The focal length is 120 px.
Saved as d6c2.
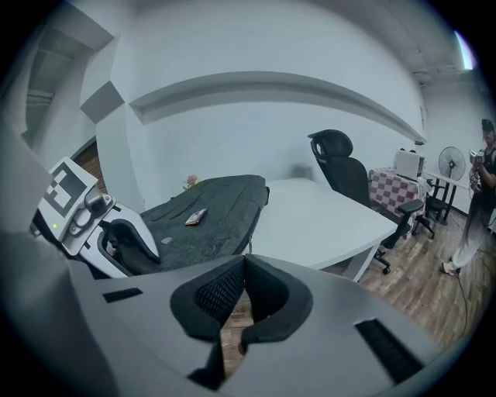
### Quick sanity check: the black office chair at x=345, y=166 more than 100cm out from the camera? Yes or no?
no

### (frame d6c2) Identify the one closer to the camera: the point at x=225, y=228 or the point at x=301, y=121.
the point at x=225, y=228

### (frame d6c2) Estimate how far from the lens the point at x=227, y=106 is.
70cm

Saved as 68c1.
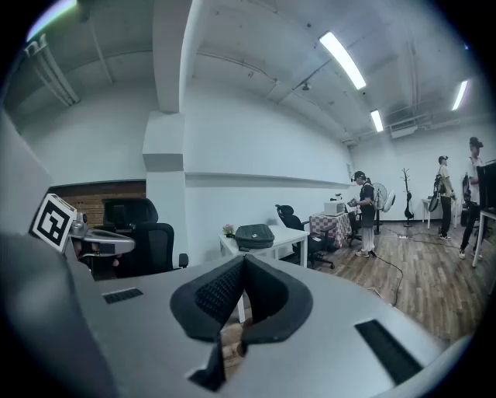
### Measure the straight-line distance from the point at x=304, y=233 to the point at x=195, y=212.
123cm

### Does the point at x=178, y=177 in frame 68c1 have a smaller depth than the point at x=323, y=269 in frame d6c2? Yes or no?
no

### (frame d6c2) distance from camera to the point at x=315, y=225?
27cm

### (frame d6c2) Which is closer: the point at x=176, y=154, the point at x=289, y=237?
the point at x=289, y=237

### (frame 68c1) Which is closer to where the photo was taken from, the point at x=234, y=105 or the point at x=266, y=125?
the point at x=234, y=105

